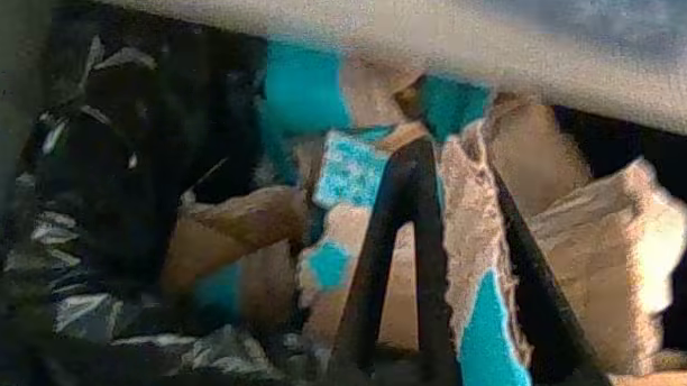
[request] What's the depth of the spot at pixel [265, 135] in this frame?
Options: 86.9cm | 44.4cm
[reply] 44.4cm
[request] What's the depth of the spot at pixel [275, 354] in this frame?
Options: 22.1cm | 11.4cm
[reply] 22.1cm
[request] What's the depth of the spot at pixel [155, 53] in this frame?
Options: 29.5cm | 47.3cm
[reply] 29.5cm
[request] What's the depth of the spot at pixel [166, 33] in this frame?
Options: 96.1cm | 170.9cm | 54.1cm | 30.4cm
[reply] 30.4cm
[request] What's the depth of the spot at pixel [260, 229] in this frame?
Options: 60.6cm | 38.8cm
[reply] 38.8cm
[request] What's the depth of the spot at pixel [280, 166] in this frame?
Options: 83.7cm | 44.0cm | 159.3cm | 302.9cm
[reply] 44.0cm
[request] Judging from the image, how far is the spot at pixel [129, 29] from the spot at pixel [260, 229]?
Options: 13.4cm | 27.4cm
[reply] 13.4cm
